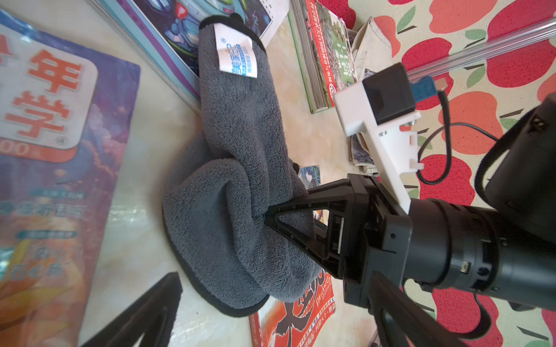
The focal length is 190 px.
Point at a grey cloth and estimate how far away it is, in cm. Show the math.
Position in the image: (232, 176)
Endpoints: (166, 188), (287, 152)
Size in the image = √((287 - 166)² + (188 - 152)²) = 126 px
True size ≈ 9.2 cm
Depth = focal length × true size / size in the image = 190 × 9.2 / 126 = 13.9 cm
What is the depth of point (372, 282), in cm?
9.2
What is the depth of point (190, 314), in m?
0.145
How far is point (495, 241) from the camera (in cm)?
11.3
